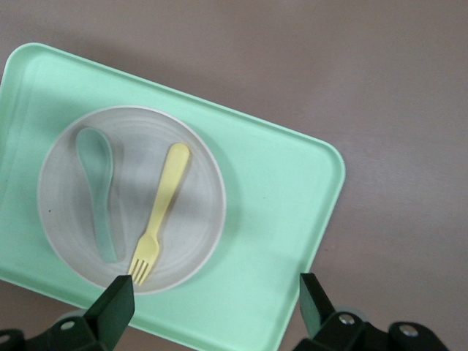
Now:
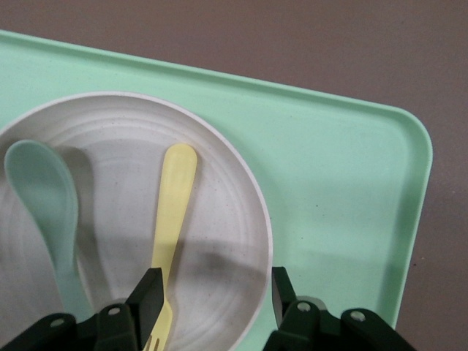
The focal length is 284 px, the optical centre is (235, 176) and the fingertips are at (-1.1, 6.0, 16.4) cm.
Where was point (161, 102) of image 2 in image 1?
[172, 117]
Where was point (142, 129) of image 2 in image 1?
[158, 130]
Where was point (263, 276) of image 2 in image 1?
[219, 225]
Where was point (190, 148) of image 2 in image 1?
[186, 147]
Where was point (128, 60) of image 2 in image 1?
[157, 86]
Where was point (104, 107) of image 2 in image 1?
[137, 114]
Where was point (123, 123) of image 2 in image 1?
[147, 125]
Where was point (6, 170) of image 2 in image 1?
[76, 143]
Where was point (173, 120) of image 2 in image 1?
[178, 128]
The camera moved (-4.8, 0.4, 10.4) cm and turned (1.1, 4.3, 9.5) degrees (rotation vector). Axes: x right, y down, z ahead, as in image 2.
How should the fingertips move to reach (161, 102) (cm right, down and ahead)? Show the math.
Match in image 1: (172, 117)
Lens distortion: small
Without the rotation = (172, 117) rotated by (-1.1, -4.3, -9.5) degrees = (141, 135)
Shift in y = 135 − 102 = 33 px
Pixels from centre = 135 − 176 = -41 px
Depth = (focal length × move down − pixels from centre × move ahead) ÷ shift = (284 × 0.4 − (-41) × 10.4) ÷ 33 = (113.6 − (-426.4)) ÷ 33 = 540 ÷ 33 = 16.4 cm
Right of the camera = (x − centre x) × depth ÷ focal length = (161 − 235) × 16.4 ÷ 284 = -4.3 cm
Down from the camera = (y − centre y) × depth ÷ focal length = (102 − 176) × 16.4 ÷ 284 = -4.3 cm
Offset = (right, down, depth) − fingertips = (-4.3, -4.3, 16.4) − (-1.1, 6.0, 16.4) = (-3.2, -10.3, 0.0) cm
Between the fingers? no
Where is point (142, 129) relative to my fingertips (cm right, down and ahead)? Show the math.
Match in image 1: (158, 130)
Lens distortion: small
Without the rotation = (158, 130) rotated by (-1.1, -4.3, -9.5) degrees = (129, 150)
Shift in y = 150 − 129 = 21 px
Pixels from centre = 150 − 176 = -26 px
Depth = (focal length × move down − pixels from centre × move ahead) ÷ shift = (284 × 0.4 − (-26) × 10.4) ÷ 21 = (113.6 − (-270.4)) ÷ 21 = 384 ÷ 21 = 18.3 cm
Right of the camera = (x − centre x) × depth ÷ focal length = (142 − 235) × 18.3 ÷ 284 = -6.0 cm
Down from the camera = (y − centre y) × depth ÷ focal length = (129 − 176) × 18.3 ÷ 284 = -3.0 cm
Offset = (right, down, depth) − fingertips = (-6.0, -3.0, 18.3) − (-1.1, 6.0, 16.4) = (-4.9, -9.0, 1.9) cm
Between the fingers? no
